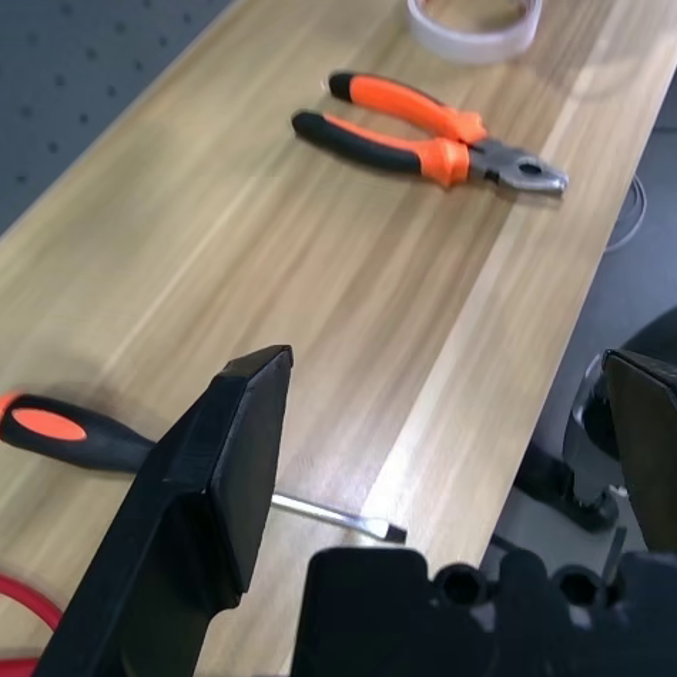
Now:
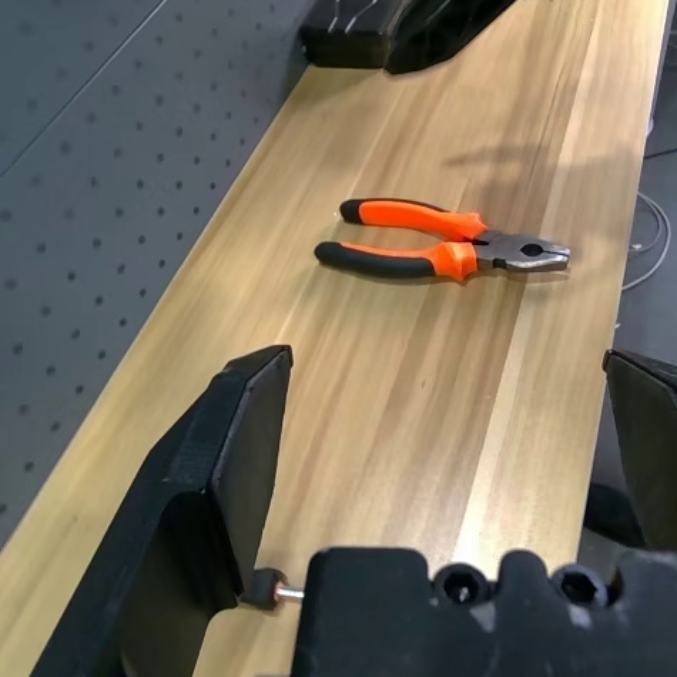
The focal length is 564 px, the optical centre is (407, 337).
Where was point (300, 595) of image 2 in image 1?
hidden
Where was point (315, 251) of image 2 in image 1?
[293, 119]
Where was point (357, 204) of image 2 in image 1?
[349, 78]
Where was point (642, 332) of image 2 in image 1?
[598, 301]
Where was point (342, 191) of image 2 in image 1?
[335, 61]
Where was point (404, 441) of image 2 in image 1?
[352, 340]
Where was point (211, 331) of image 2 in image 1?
[158, 181]
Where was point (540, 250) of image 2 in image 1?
[538, 171]
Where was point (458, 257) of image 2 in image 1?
[449, 158]
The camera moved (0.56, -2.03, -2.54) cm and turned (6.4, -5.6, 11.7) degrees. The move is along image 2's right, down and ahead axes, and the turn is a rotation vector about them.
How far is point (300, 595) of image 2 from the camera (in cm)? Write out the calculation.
Same point in image 1: hidden, so can't triangulate
Depth ≈ 25.9 cm
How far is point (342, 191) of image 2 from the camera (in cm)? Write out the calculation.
Same point in image 1: (335, 61)
Lens distortion: small
With the camera's turn undone = (335, 61) rotated by (-6.4, 5.6, -11.7) degrees = (347, 151)
Disparity in y = 151 − 191 = -40 px
Pixels from centre = 151 − 337 = -186 px
Depth = (focal length × move down − pixels from centre × move ahead) / disparity = (564 × (-2.03) − (-186) × (-2.54)) / (-40) = (-1144.92 − 472.44) / (-40) = -1617.36 / (-40) = 40.4 cm
